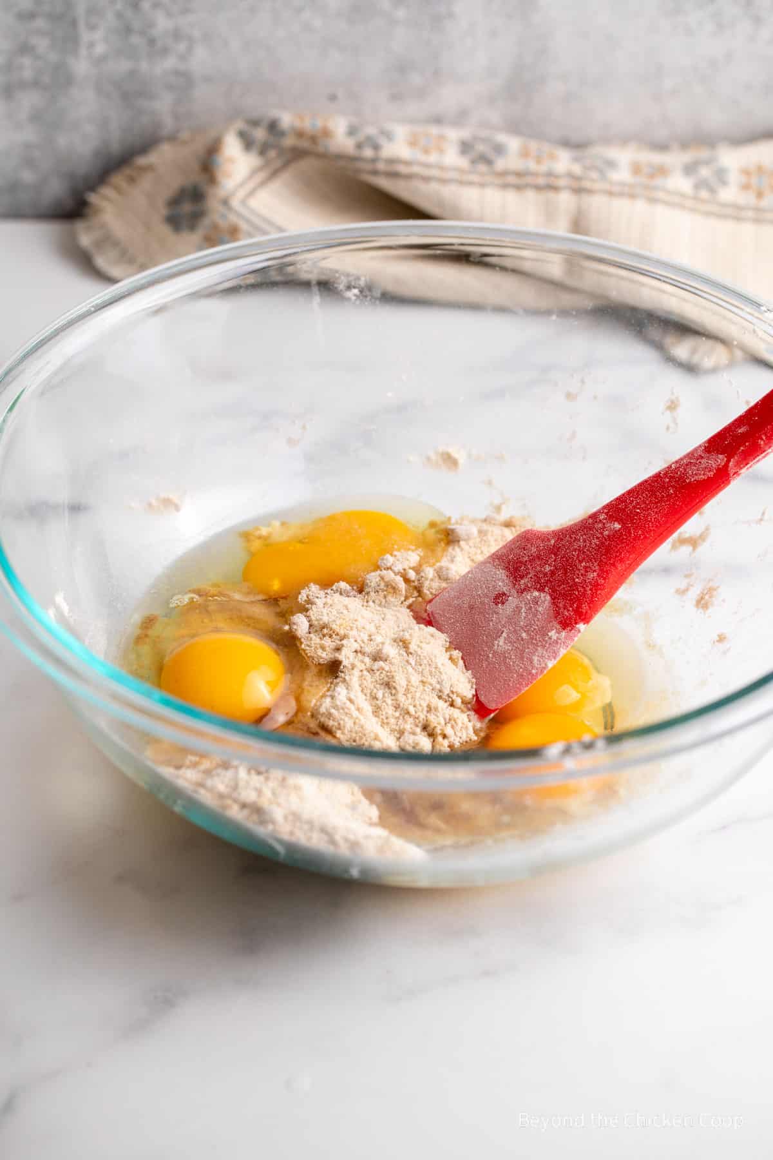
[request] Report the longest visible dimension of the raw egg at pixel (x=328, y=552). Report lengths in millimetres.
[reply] 54 millimetres
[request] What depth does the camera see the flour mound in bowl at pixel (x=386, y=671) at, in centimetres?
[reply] 44 centimetres
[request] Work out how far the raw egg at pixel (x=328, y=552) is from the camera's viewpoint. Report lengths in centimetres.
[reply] 50 centimetres
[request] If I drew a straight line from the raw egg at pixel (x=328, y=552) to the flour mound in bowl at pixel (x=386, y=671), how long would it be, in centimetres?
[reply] 7 centimetres
